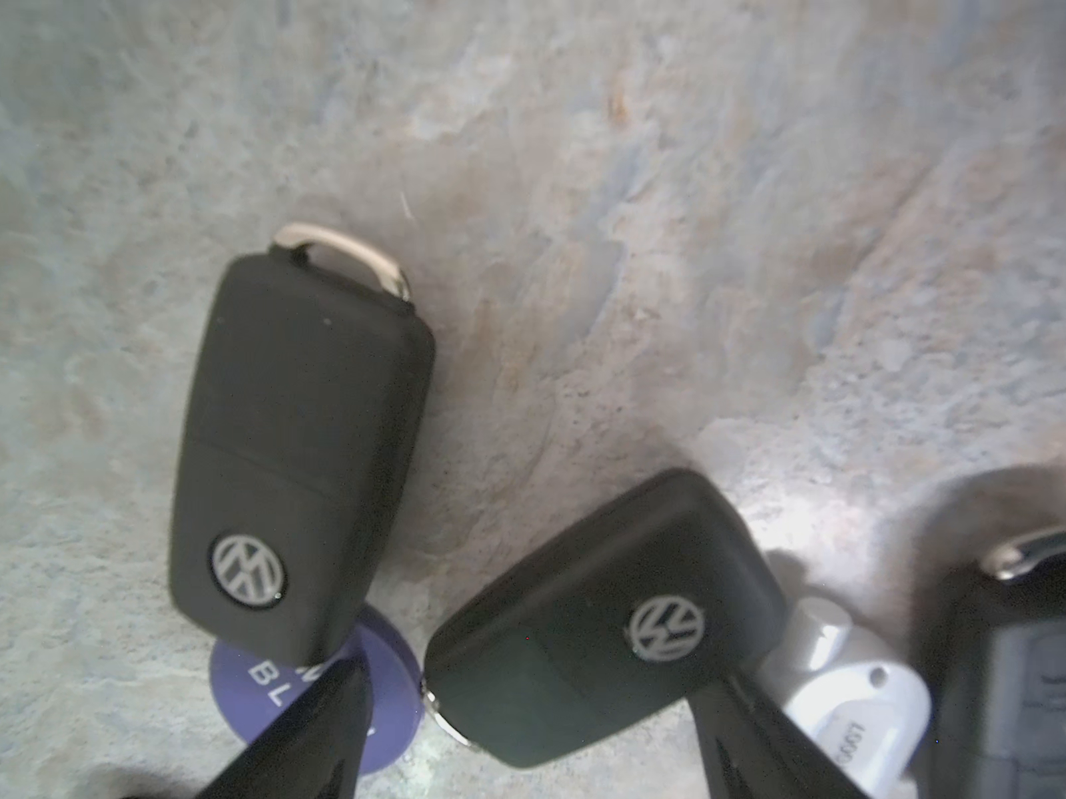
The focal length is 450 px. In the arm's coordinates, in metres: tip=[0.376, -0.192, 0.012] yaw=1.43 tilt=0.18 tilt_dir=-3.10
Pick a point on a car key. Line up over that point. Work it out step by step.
Car key: pixel (605, 623)
Where the gripper would land: (537, 670)
Offset right in the picture ≈ 0.011 m
Offset up in the picture ≈ 0.026 m
Picture right, in the arm's axes = (cos(yaw), sin(yaw)) = (cos(1.43), sin(1.43)) = (0.140, 0.990)
Picture up, in the arm's axes = (-sin(yaw), cos(yaw)) = (-0.990, 0.140)
Move = offset right · picture right + offset up · picture up = 0.011 · (0.140, 0.990) + 0.026 · (-0.990, 0.140) = (-0.024, 0.015) m
Goal = tip + move = (0.376, -0.192) + (-0.024, 0.015) = (0.352, -0.177) m
Distance to move = √((-0.024)² + 0.015²) = 0.028 m
Lined up already (within 0.02 m)? 0.028 ≥ 0.02, so no
